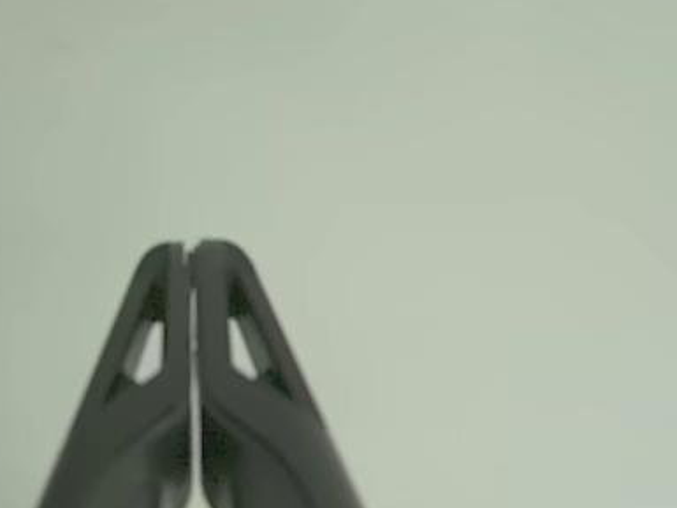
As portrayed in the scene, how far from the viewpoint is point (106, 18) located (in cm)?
63.8

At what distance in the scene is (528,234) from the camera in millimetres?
784

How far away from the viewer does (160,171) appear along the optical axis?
0.709 m

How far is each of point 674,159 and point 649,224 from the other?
6.1 cm

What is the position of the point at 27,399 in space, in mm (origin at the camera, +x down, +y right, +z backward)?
(146, -304, -812)

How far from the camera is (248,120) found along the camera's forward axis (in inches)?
27.44

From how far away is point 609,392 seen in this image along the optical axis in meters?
0.883

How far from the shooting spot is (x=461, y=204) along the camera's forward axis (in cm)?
76.2

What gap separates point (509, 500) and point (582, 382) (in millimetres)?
158

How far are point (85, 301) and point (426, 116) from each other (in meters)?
0.343

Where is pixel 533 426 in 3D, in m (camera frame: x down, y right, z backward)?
(0.168, 0.186, -0.895)

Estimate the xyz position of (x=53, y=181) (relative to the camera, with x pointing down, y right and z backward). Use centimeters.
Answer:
(-6.0, -24.1, -70.1)

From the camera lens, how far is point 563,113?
0.730 metres

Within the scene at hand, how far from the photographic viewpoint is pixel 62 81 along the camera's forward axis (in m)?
0.659

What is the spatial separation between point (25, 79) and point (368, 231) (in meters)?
0.319

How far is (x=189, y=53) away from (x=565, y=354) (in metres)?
0.451

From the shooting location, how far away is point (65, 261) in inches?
29.18
